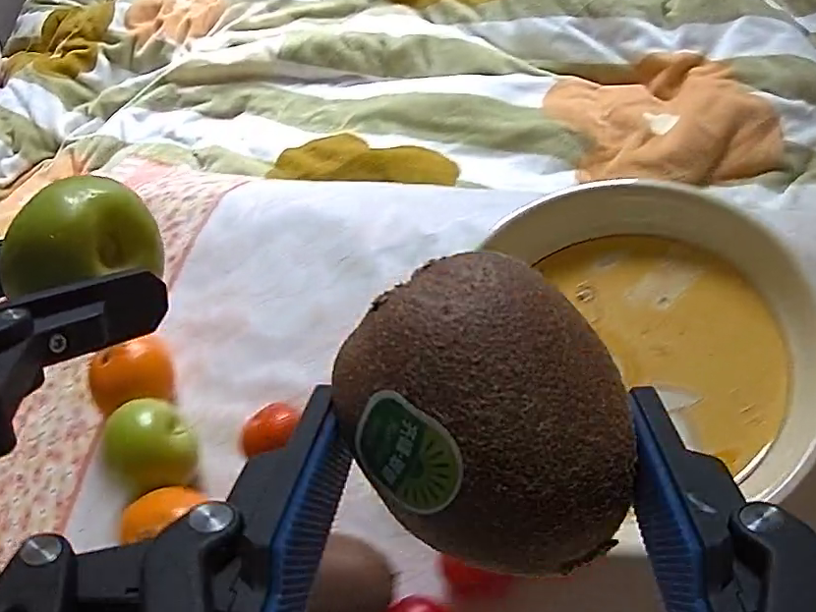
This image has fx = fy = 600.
If the image is given a quarter turn counterclockwise, would the kiwi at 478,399 end up below or above the green apple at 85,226?
[a] below [b] above
Answer:
b
From the camera's view, which side of the kiwi should you push, right or left, to slide it toward the green apple?
[a] right [b] left
Answer:
a
In an unaltered print of this photo, which half, left or right, should you tell a friend to check for the part of the yellow bowl at 609,208?
[a] left [b] right
Answer:
b
First claim: the kiwi is not nearer the camera than the green apple. Second claim: the green apple is not nearer the camera than the kiwi. Which is accurate, the second claim or the first claim?
[a] the second claim [b] the first claim
Answer:
a
